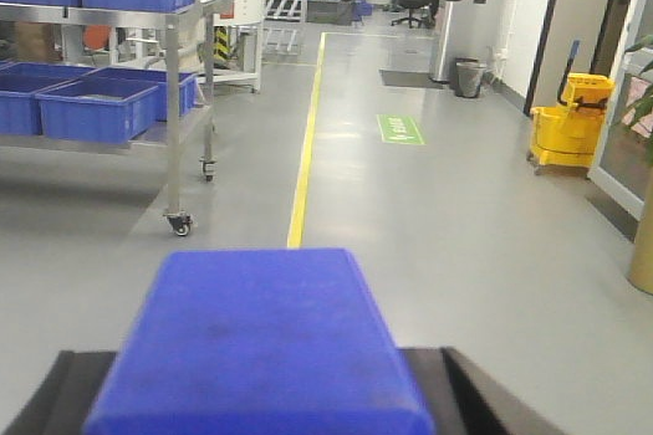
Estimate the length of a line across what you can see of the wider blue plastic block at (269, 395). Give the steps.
Real size ≈ 4.0 cm
Edge pixels: (98, 395), (421, 395)
Size in pixels = 421 - 98 = 323 px
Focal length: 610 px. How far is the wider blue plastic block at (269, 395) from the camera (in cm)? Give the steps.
Distance from the camera = focal length * real size / size in pixels = 610 * 4.0 / 323 = 7.6 cm
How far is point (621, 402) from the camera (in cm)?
162.7
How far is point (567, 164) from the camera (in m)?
3.29
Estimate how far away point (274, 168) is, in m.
3.27
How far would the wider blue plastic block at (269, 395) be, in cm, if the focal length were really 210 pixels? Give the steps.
Distance from the camera = focal length * real size / size in pixels = 210 * 4.0 / 323 = 2.6 cm
